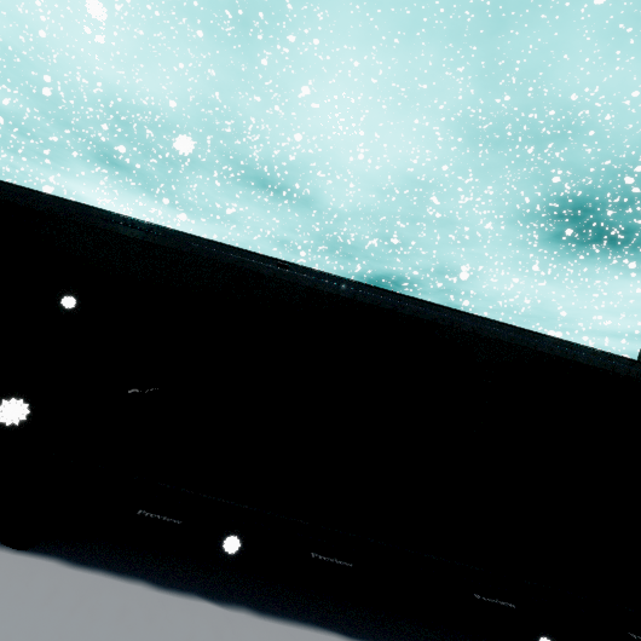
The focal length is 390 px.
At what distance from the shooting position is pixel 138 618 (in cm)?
352

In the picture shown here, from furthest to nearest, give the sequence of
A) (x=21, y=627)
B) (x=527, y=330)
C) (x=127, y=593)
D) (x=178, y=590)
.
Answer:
1. (x=527, y=330)
2. (x=178, y=590)
3. (x=127, y=593)
4. (x=21, y=627)

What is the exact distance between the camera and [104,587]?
381 centimetres

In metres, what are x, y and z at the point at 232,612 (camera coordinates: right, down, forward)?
(-0.89, 2.95, 3.99)

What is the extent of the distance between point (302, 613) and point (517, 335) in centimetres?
395

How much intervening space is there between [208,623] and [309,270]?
3696 millimetres

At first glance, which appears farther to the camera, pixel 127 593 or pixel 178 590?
pixel 178 590

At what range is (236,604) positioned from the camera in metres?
4.11

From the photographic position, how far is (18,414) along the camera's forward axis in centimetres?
268

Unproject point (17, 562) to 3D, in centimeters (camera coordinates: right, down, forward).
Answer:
(-294, 235, 380)

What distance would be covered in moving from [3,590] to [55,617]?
22.5 inches

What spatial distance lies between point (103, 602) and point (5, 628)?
2.44ft

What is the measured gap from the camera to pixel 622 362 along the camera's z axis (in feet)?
15.5

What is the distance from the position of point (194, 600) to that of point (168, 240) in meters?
3.84

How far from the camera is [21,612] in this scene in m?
3.23

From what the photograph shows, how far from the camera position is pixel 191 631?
3.54 meters

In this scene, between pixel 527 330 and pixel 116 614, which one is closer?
pixel 116 614

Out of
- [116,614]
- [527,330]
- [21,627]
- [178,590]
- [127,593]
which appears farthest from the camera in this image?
[527,330]

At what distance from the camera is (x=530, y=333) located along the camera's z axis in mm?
4706

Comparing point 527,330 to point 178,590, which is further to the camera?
point 527,330

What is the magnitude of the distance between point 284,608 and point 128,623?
5.25 ft

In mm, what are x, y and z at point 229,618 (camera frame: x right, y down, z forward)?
(-894, 2912, 3853)

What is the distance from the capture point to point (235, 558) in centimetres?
504
